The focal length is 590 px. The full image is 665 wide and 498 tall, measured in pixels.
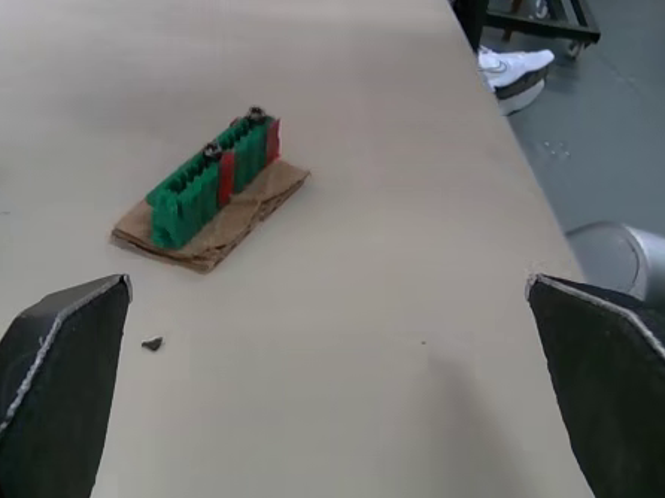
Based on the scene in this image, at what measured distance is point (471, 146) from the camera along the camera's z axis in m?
0.19

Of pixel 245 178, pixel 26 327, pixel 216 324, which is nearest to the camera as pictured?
pixel 26 327

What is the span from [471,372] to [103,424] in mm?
73

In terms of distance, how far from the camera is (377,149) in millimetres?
181

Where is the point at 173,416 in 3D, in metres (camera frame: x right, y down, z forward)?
(-0.030, 0.031, 0.107)

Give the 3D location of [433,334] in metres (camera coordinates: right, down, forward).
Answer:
(0.022, 0.019, 0.129)

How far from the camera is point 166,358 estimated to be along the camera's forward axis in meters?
0.12

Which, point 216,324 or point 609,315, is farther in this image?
point 216,324

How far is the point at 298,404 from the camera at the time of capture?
0.11 metres

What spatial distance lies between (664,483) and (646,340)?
0.053 feet

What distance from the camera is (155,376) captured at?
0.11 metres

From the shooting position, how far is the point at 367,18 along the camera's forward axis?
25.7cm

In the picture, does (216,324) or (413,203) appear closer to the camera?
(216,324)

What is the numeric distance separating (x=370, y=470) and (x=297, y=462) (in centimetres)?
1.3

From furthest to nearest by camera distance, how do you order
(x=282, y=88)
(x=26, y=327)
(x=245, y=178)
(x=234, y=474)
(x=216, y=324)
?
1. (x=282, y=88)
2. (x=245, y=178)
3. (x=216, y=324)
4. (x=234, y=474)
5. (x=26, y=327)

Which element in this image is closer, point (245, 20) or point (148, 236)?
point (148, 236)

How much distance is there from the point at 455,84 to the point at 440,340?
122 millimetres

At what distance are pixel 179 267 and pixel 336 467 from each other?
61mm

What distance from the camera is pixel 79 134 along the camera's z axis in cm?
17.2

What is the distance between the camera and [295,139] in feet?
0.59

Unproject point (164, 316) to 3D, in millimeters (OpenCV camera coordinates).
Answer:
(-37, 15, 126)

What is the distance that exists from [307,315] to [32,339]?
0.07 metres

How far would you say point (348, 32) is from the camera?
244mm
